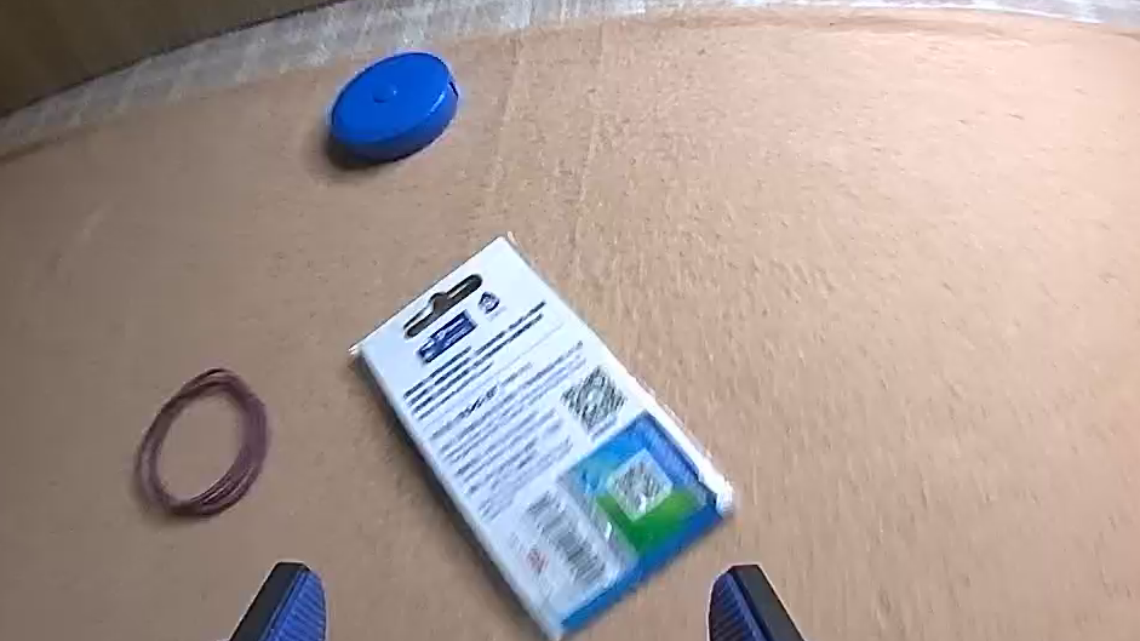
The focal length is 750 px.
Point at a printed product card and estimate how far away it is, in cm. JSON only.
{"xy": [580, 486], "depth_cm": 18.7}
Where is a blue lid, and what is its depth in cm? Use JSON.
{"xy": [399, 103], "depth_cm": 26.4}
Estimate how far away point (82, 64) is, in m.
0.397
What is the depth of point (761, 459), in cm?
18.2
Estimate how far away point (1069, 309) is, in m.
0.170
